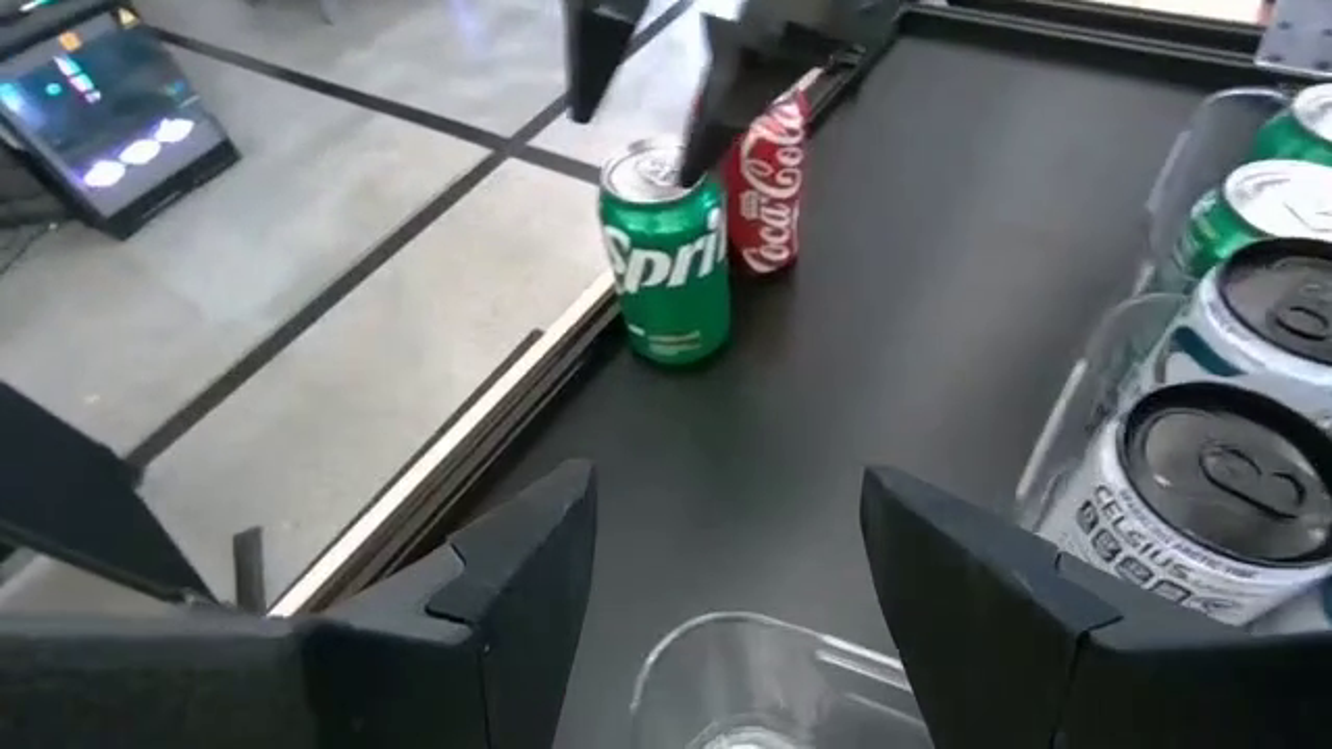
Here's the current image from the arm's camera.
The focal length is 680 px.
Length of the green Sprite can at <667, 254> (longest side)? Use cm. Judging from the image, the green Sprite can at <667, 254> is about 13.5 centimetres long.
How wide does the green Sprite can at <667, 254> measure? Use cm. In reality, the green Sprite can at <667, 254> is 6.6 centimetres wide.
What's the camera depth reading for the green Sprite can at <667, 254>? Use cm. Relative to the camera, the green Sprite can at <667, 254> sits at a depth of 35.6 centimetres.
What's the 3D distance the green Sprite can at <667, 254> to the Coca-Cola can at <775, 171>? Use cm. The straight-line distance between the green Sprite can at <667, 254> and the Coca-Cola can at <775, 171> is 10.1 centimetres.
